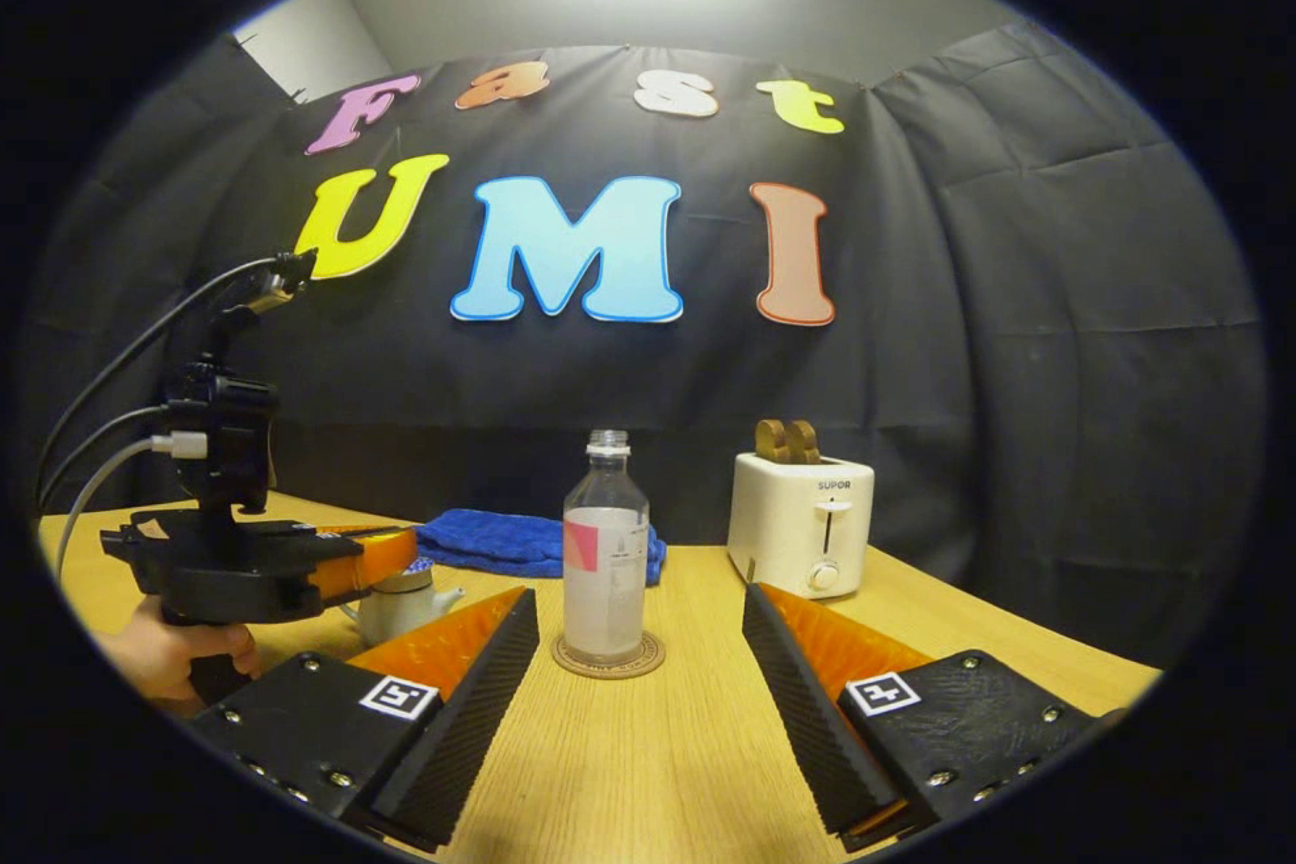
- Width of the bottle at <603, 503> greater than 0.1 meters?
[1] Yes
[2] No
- 2
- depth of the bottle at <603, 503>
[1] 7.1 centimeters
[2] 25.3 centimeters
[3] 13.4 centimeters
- 2
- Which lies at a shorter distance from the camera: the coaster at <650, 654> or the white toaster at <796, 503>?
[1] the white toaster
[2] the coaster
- 2
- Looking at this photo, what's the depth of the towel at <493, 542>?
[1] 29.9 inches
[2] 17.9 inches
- 2
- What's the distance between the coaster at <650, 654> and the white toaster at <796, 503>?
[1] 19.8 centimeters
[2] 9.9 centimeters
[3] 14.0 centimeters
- 1
